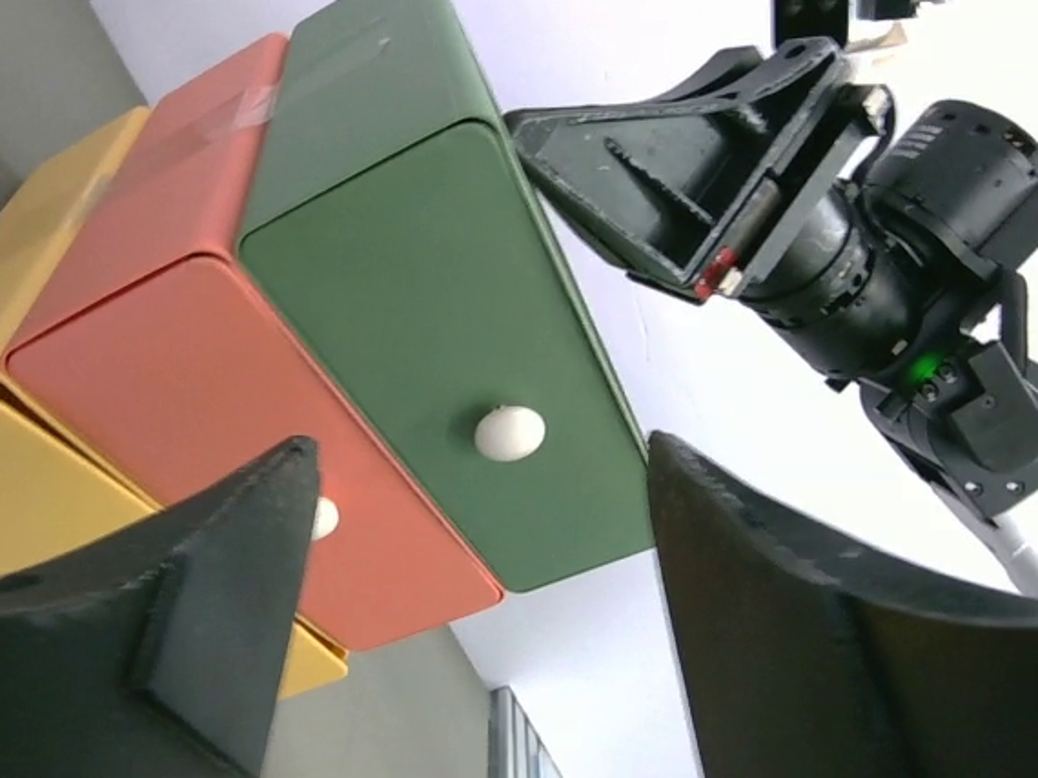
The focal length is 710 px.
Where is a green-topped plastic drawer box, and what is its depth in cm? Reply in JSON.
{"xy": [397, 237], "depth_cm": 17.8}
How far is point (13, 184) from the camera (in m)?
0.339
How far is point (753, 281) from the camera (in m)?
0.258
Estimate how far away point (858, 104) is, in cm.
24.5
